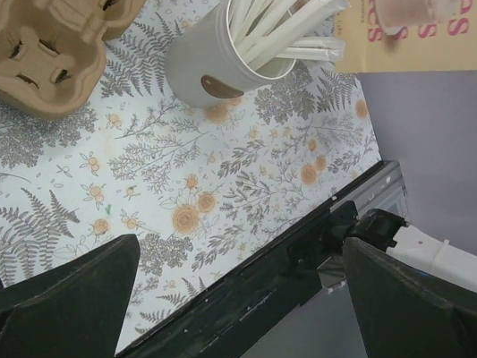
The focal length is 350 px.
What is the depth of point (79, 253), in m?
0.42
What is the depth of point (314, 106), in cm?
65.7
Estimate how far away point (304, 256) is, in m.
0.64
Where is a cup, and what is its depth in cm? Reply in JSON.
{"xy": [207, 72], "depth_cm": 41.6}
